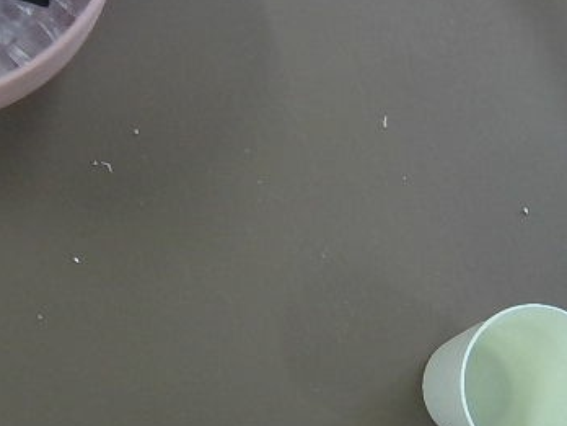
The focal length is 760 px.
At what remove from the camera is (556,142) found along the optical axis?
309mm

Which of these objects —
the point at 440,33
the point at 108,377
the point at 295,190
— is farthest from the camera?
the point at 440,33

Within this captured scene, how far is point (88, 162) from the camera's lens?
0.285m

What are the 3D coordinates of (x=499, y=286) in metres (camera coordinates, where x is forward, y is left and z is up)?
(0.295, -0.084, -0.029)

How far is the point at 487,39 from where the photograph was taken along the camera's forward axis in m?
0.314

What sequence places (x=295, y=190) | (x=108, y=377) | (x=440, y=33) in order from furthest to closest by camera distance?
(x=440, y=33)
(x=295, y=190)
(x=108, y=377)

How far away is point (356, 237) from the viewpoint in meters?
0.291

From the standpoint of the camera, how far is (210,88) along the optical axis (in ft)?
0.972

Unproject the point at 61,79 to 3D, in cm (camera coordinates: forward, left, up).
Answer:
(29.0, 8.5, 5.1)

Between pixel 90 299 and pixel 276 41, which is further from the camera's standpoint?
pixel 276 41

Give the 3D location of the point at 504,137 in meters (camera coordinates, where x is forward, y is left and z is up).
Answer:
(0.307, -0.089, 0.030)

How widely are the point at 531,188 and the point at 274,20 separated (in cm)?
12.3

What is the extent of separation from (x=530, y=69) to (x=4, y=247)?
0.718 feet

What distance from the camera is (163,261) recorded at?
0.281 meters

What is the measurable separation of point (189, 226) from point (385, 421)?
103mm

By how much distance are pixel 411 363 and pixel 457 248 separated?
0.158 feet

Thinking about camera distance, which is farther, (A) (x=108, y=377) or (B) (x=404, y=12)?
(B) (x=404, y=12)

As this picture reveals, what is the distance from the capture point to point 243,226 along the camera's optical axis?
287 mm

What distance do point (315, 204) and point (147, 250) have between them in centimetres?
6.6

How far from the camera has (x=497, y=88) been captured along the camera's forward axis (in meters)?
0.311

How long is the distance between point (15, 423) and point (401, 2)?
0.219 metres

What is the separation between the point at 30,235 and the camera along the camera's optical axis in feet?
0.908

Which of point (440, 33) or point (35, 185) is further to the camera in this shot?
point (440, 33)
